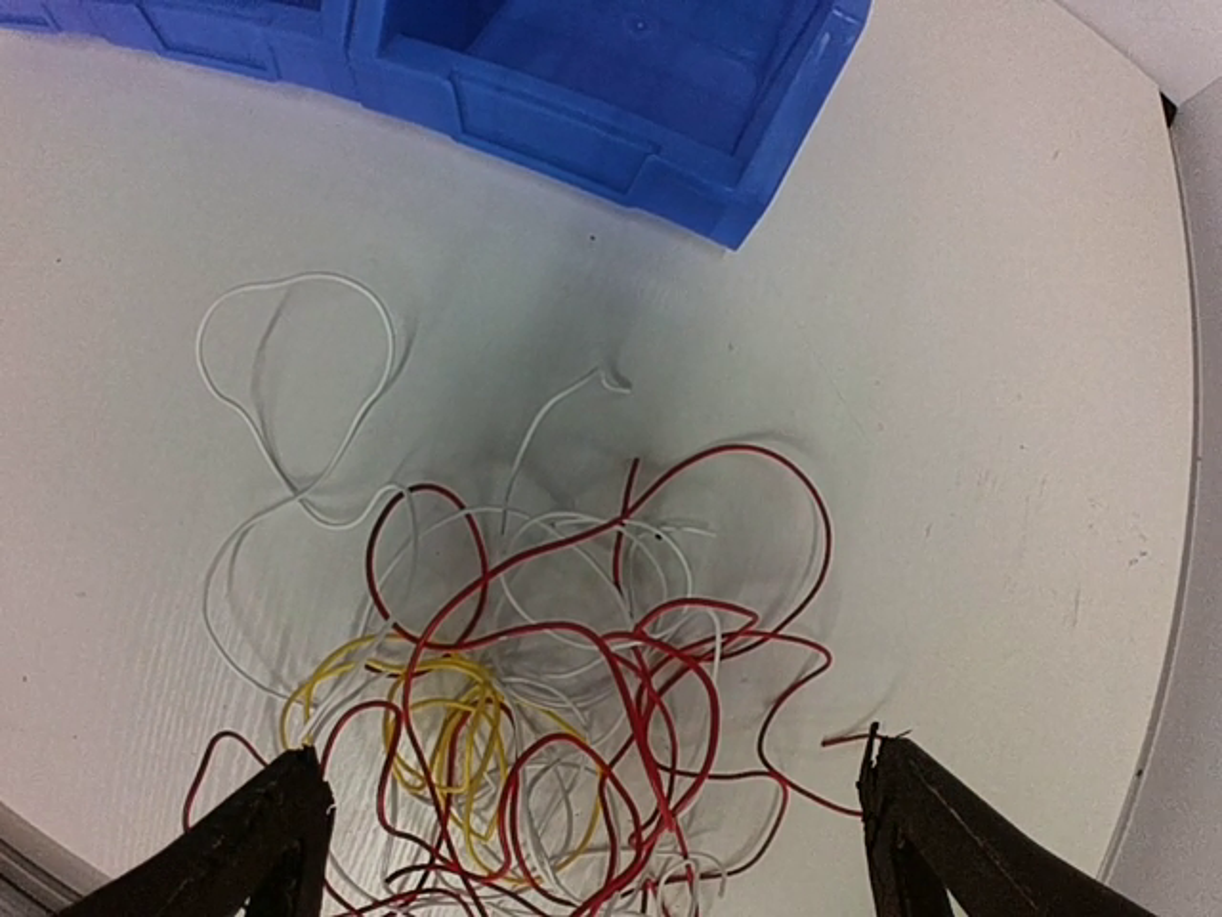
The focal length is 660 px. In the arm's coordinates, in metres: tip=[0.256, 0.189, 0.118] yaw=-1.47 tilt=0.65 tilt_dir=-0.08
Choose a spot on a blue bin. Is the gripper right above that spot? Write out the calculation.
Blue bin: pixel (673, 106)
Spot straight below the gripper: (544, 677)
Error right in the image ≈ 0.054 m
Error up in the image ≈ 0.230 m
Image right, in the arm's axes = (cos(yaw), sin(yaw)) = (cos(-1.47), sin(-1.47)) = (0.101, -0.995)
Image up, in the arm's axes = (-sin(yaw), cos(yaw)) = (0.995, 0.101)
Move = error right × image right + error up × image up = 0.054 × (0.101, -0.995) + 0.230 × (0.995, 0.101) = (0.234, -0.030) m
Goal = tip + move = (0.256, 0.189) + (0.234, -0.030) = (0.490, 0.159) m
Length of the move = √(0.234² + (-0.030)²) = 0.236 m
Lined up (within 0.02 m)? 0.236 ≥ 0.02, so no
